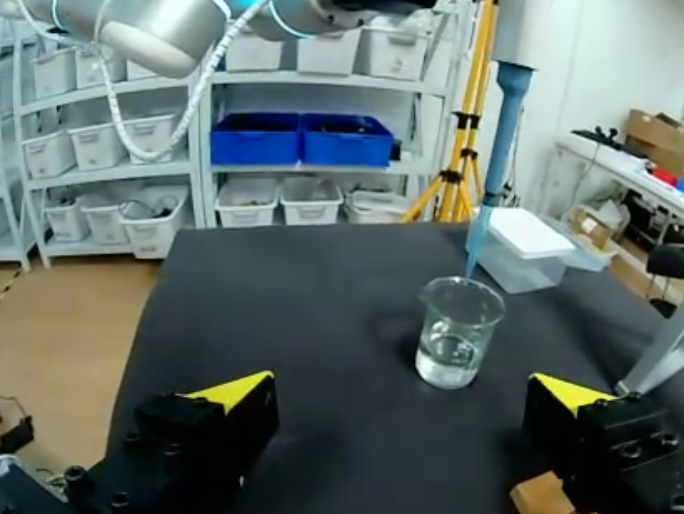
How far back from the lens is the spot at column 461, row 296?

~11.2 inches

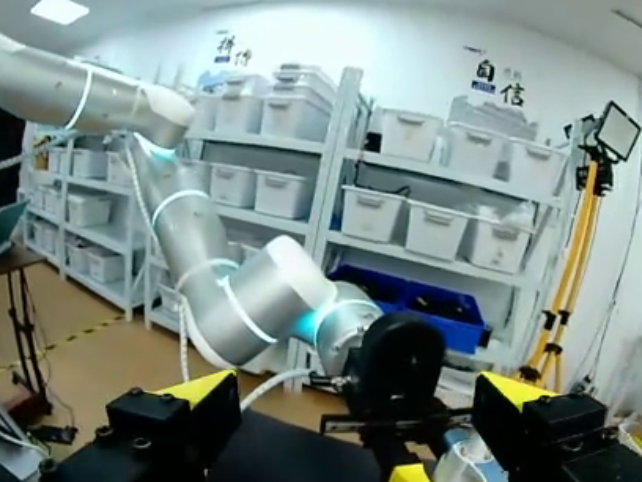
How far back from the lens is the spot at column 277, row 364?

~72.3 inches

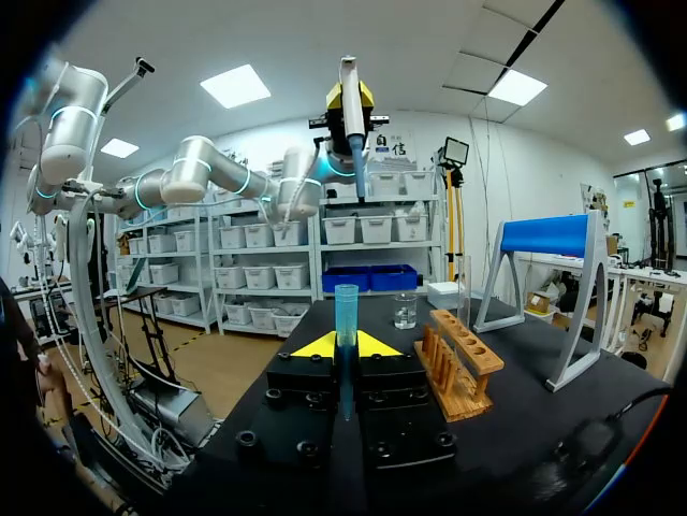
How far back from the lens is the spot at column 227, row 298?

~97.3 inches

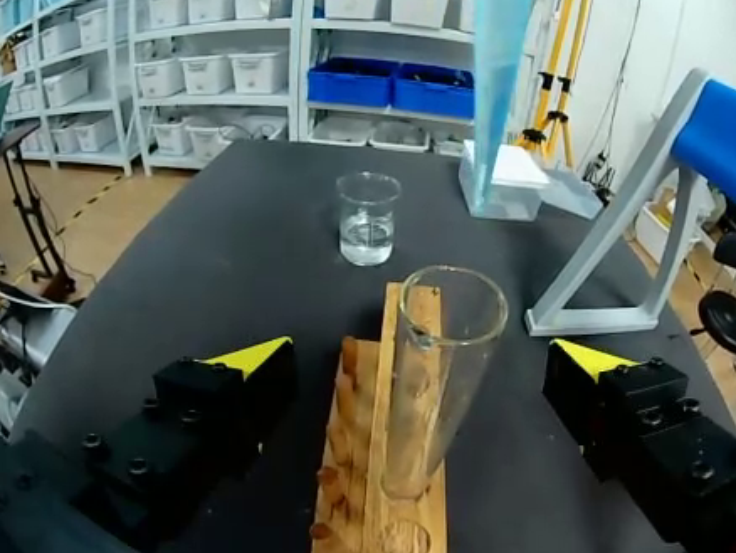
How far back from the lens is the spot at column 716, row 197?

~66.9 inches

